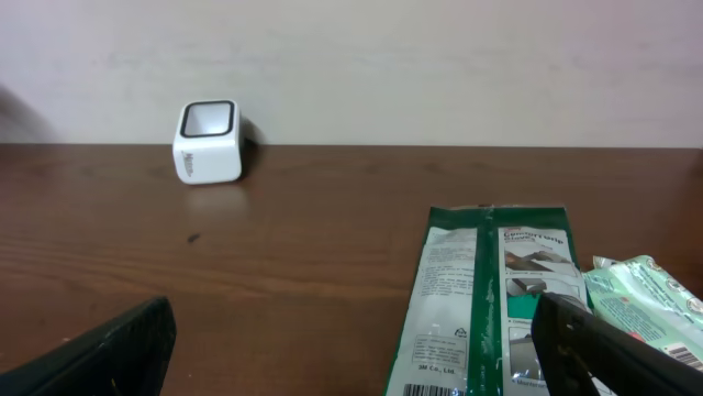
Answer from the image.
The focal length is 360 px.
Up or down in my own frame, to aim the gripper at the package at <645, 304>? It's down in the gripper's frame.
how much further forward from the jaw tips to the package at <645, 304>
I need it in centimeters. Roughly 14.8 cm.
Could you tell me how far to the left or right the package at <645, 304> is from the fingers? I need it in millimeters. Roughly 234 mm right.
